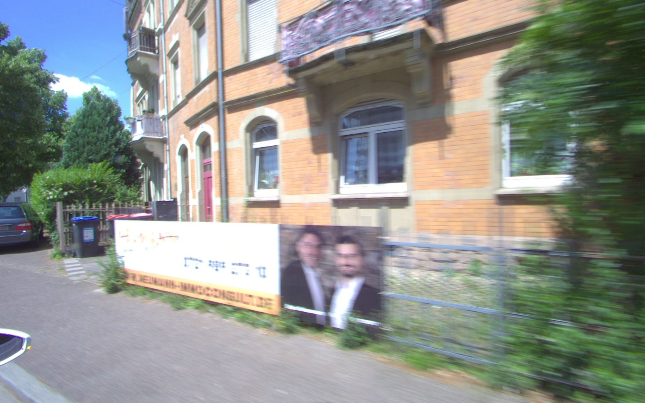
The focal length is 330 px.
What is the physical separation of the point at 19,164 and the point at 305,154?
1012 inches

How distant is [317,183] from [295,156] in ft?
2.99

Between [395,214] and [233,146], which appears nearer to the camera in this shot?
[395,214]

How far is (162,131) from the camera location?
13.8 meters

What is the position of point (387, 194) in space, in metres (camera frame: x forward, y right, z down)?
(6.62, 1.29, -0.25)

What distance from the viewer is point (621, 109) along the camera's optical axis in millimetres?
1872

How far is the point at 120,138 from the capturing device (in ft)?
50.6

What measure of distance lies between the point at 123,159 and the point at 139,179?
1.14 meters

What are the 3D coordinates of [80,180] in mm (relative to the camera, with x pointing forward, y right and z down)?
(11043, -8106, -873)

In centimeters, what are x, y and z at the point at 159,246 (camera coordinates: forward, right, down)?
(495, -245, 56)

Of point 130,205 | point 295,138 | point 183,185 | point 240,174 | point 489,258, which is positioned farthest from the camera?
point 183,185

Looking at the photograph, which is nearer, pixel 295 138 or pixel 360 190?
pixel 360 190

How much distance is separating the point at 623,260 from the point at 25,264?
11.0 metres

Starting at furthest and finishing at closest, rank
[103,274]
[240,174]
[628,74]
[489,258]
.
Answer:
[240,174], [103,274], [489,258], [628,74]

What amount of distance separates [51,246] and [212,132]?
675 centimetres

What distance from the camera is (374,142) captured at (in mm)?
7085

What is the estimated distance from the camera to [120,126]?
52.2 ft

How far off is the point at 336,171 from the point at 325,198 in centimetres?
65

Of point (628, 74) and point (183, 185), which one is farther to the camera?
point (183, 185)

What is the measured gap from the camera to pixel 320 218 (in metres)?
7.65

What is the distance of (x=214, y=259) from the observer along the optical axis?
14.1 ft

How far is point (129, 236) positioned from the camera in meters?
5.41

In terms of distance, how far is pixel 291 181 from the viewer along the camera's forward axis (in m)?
8.05
